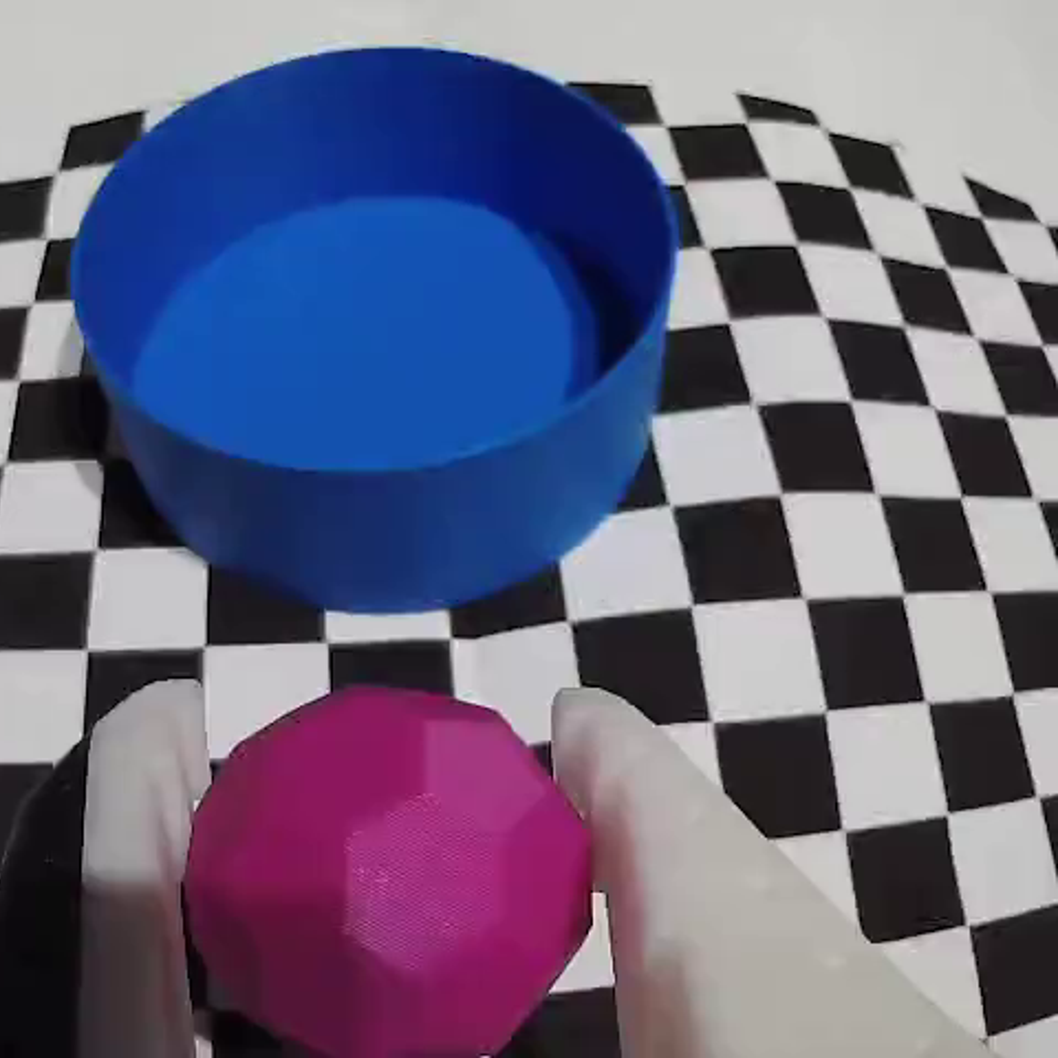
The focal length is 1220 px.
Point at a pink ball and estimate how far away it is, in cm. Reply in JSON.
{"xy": [389, 871], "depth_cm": 8.7}
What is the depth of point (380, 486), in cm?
16.6
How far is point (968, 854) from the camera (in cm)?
17.5
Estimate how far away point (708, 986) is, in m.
0.072
